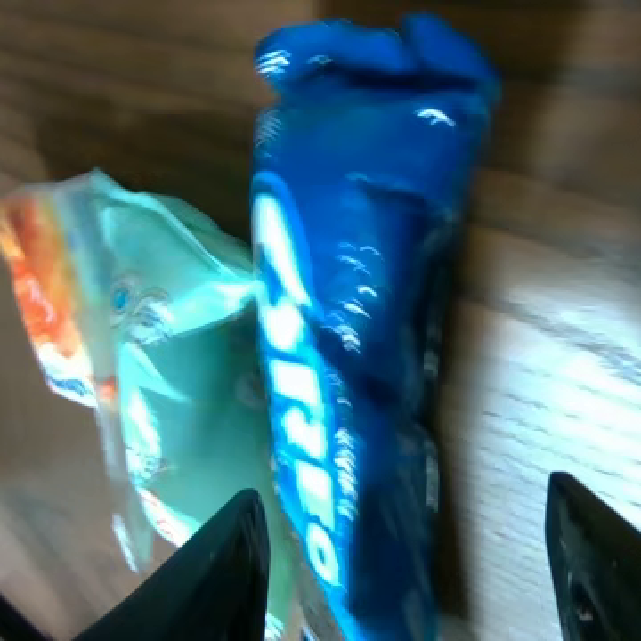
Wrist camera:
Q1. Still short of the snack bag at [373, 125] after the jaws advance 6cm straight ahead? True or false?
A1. False.

